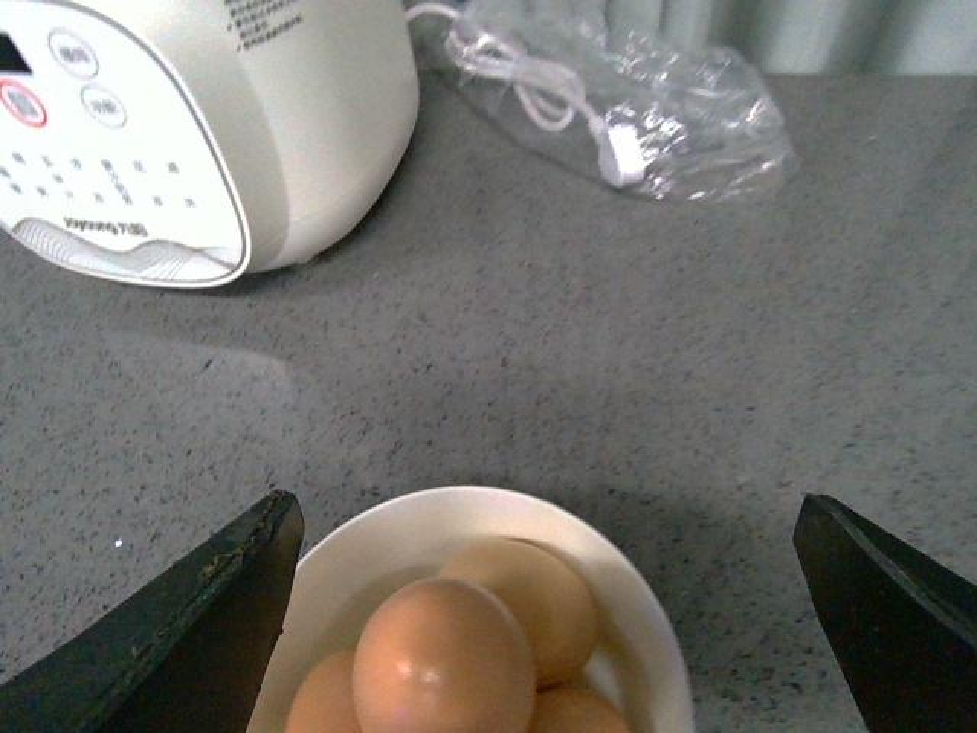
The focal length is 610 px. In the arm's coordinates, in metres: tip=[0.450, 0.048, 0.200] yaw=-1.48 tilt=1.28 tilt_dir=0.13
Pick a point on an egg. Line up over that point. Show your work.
Egg: at (443, 665)
Where the gripper would land: (552, 670)
Offset right in the image ≈ -0.022 m
Offset up in the image ≈ -0.011 m
Image right, in the arm's axes = (cos(yaw), sin(yaw)) = (cos(-1.48), sin(-1.48)) = (0.091, -0.996)
Image up, in the arm's axes = (-sin(yaw), cos(yaw)) = (0.996, 0.091)
Move = offset right * image right + offset up * image up = -0.022 * (0.091, -0.996) + (-0.011) * (0.996, 0.091) = (-0.013, 0.021) m
Target = tip + move = (0.450, 0.048) + (-0.013, 0.021) = (0.437, 0.069) m
Length of the move = sqrt((-0.013)^2 + 0.021^2) = 0.025 m
Lined up before moving (within 0.02 m)? 0.025 >= 0.02, so no
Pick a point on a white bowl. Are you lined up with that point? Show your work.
White bowl: at (399, 542)
Where the gripper would land: (552, 670)
Offset right in the image ≈ -0.047 m
Offset up in the image ≈ 0.038 m
Image right, in the arm's axes = (cos(yaw), sin(yaw)) = (cos(-1.48), sin(-1.48)) = (0.091, -0.996)
Image up, in the arm's axes = (-sin(yaw), cos(yaw)) = (0.996, 0.091)
Move = offset right * image right + offset up * image up = -0.047 * (0.091, -0.996) + 0.038 * (0.996, 0.091) = (0.034, 0.050) m
Target = tip + move = (0.450, 0.048) + (0.034, 0.050) = (0.484, 0.098) m
Length of the move = sqrt(0.034^2 + 0.050^2) = 0.060 m
Lined up (within 0.02 m)? 0.060 >= 0.02, so no
